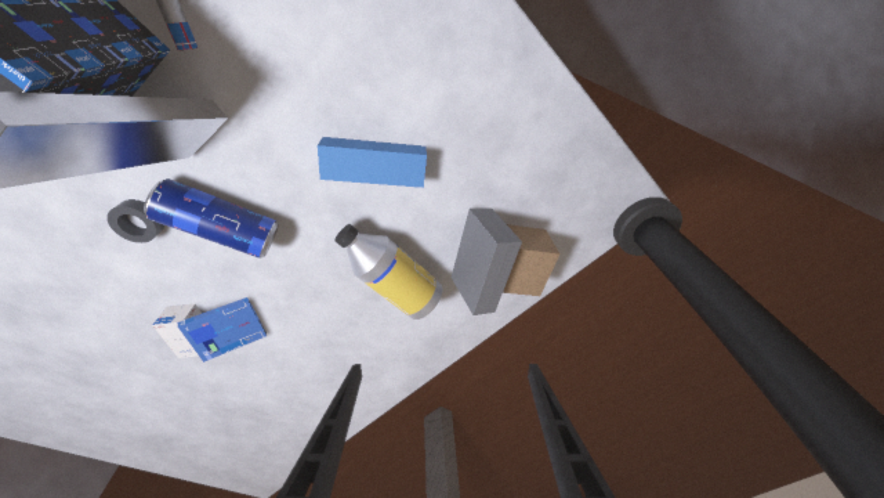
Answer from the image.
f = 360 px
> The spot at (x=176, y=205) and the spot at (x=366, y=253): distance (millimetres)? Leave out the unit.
220
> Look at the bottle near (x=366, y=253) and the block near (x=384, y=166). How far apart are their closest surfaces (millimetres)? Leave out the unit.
59
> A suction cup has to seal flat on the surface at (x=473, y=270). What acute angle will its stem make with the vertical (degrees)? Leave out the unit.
73
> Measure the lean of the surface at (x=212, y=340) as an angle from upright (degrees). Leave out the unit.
65
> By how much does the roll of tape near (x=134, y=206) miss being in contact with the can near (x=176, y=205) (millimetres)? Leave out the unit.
18
